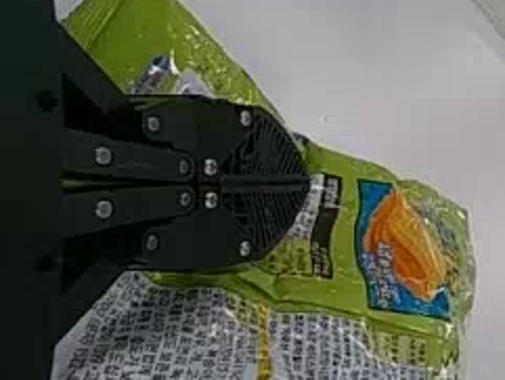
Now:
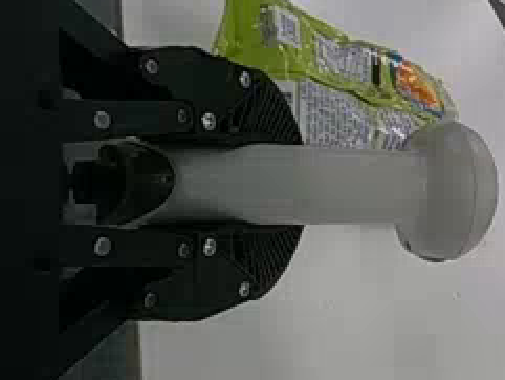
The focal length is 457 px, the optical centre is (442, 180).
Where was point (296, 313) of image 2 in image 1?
out of view
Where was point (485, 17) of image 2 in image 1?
out of view
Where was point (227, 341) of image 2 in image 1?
out of view
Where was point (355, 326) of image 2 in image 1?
out of view
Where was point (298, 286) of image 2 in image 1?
out of view
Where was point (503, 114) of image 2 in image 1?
out of view
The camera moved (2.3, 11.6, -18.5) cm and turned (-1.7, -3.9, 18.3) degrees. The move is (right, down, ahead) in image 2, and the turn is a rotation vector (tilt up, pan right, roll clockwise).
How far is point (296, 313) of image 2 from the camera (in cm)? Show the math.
Match in image 1: out of view, so can't triangulate
Depth ~ 26.7 cm
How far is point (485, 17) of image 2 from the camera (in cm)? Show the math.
Match in image 1: out of view, so can't triangulate
Depth ~ 79.8 cm
